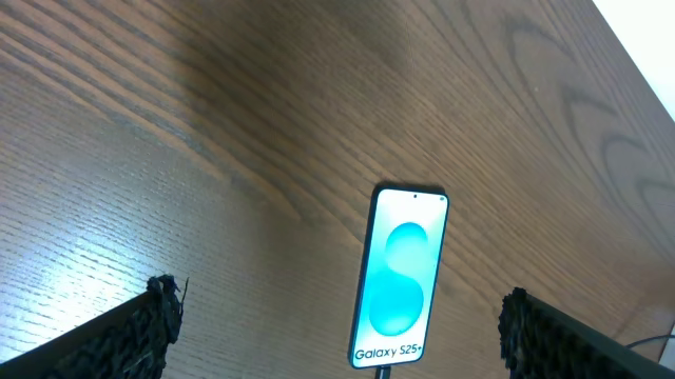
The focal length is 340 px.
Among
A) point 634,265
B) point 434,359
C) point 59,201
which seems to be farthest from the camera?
point 634,265

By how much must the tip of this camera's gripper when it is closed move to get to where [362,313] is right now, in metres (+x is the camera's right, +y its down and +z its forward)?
(0.020, 0.068, 0.188)

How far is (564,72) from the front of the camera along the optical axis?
364mm

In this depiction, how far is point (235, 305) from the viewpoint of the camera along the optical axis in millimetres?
247

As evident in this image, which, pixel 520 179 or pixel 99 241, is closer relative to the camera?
pixel 99 241

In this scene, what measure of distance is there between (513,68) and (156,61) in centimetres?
30.9

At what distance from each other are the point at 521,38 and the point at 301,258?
0.296 metres

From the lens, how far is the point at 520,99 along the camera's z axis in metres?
0.341

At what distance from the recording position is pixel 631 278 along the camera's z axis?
47.5 cm

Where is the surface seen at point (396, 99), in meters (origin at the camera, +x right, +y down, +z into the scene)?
(0.046, -0.074, 0.281)

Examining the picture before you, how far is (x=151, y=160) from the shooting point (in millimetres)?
213

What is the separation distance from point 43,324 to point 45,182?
0.085m

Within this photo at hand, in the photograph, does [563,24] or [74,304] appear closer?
[74,304]

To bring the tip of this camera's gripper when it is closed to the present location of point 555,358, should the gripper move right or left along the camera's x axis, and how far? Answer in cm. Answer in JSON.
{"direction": "right", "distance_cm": 4.8}

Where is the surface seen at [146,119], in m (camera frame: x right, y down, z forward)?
(-0.119, -0.043, 0.209)

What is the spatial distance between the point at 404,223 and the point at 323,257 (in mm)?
74

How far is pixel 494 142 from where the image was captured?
1.092 feet

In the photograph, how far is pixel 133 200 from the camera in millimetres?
211

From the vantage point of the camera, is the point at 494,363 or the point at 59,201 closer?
the point at 59,201

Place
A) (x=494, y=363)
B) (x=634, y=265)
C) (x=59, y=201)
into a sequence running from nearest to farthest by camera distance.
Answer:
(x=59, y=201) < (x=494, y=363) < (x=634, y=265)

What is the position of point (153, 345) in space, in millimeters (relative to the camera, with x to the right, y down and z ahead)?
(-49, 41, 89)

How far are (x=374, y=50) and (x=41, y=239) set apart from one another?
253mm

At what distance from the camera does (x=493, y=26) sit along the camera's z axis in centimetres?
31.5

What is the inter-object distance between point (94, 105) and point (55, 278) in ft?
0.342

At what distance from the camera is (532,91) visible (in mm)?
346

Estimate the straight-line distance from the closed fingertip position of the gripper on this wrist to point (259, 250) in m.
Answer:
0.164

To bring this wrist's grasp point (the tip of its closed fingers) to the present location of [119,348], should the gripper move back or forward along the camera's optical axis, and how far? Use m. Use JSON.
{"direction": "back", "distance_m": 0.020}
